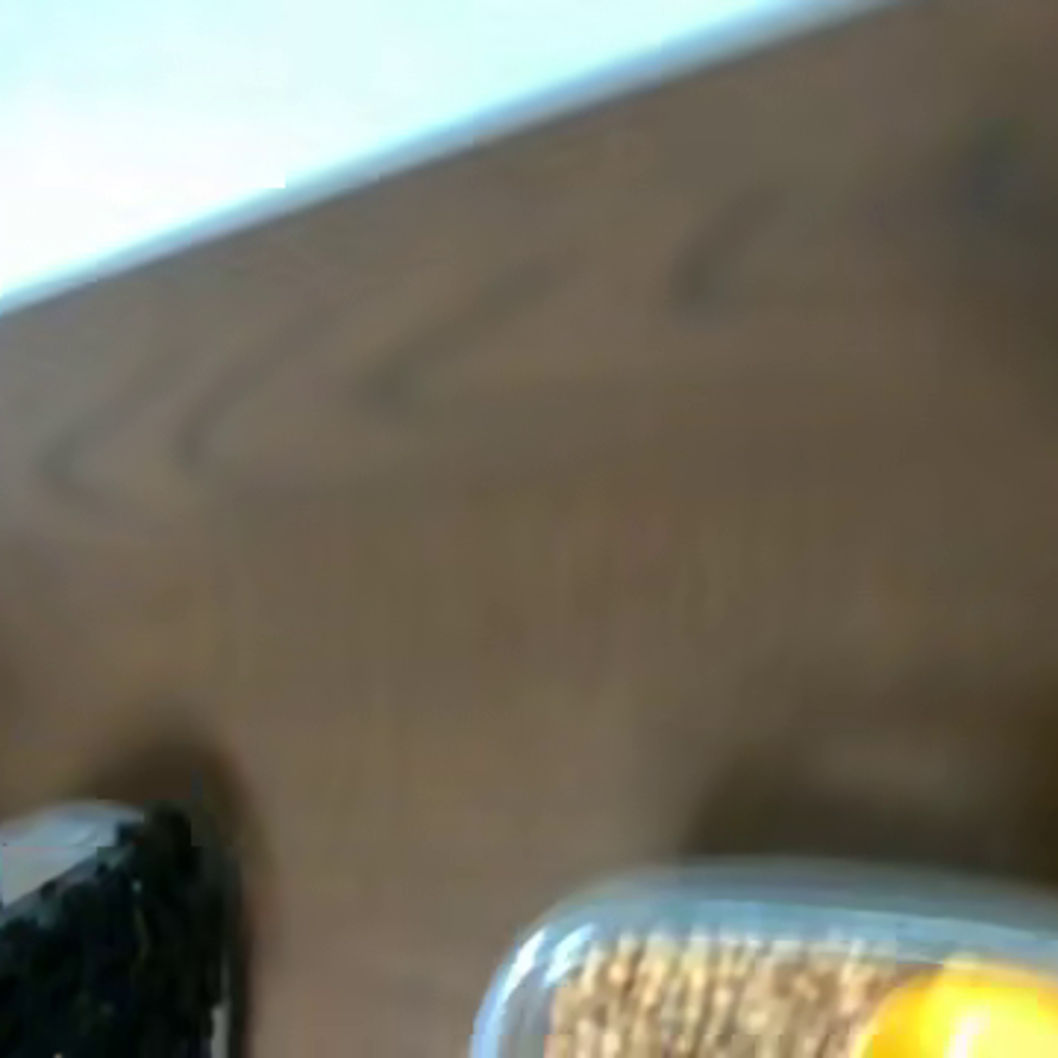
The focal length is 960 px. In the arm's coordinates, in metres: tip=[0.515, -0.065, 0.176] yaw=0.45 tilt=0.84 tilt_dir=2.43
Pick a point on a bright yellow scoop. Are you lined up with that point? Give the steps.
Bright yellow scoop: at (977, 1012)
Spot straight below the gripper: (930, 856)
Gap right in the picture ≈ 0.016 m
Gap up in the picture ≈ -0.028 m
Picture right, in the arm's axes = (cos(yaw), sin(yaw)) = (cos(0.45), sin(0.45)) = (0.900, 0.435)
Picture up, in the arm's axes = (-sin(yaw), cos(yaw)) = (-0.435, 0.900)
Move = gap right × picture right + gap up × picture up = 0.016 × (0.900, 0.435) + (-0.028) × (-0.435, 0.900) = (0.027, -0.018) m
Target = tip + move = (0.515, -0.065) + (0.027, -0.018) = (0.542, -0.083) m
Length of the move = √(0.027² + (-0.018)²) = 0.032 m
Lined up (within 0.02 m)? 0.032 ≥ 0.02, so no
